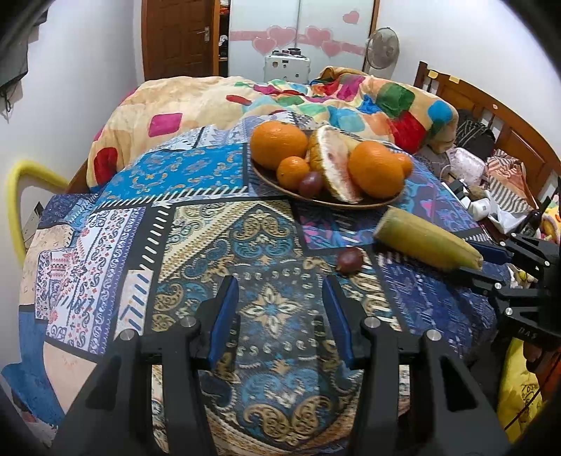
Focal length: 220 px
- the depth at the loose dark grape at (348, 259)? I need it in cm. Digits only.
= 16.0
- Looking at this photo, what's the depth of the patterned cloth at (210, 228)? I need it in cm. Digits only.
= 19.2
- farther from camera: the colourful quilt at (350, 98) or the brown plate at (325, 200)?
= colourful quilt
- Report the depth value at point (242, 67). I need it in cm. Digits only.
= 156.3
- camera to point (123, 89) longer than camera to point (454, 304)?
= yes
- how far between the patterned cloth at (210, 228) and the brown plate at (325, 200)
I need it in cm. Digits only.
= 11.2
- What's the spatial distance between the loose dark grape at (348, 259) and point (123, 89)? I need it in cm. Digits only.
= 258.4
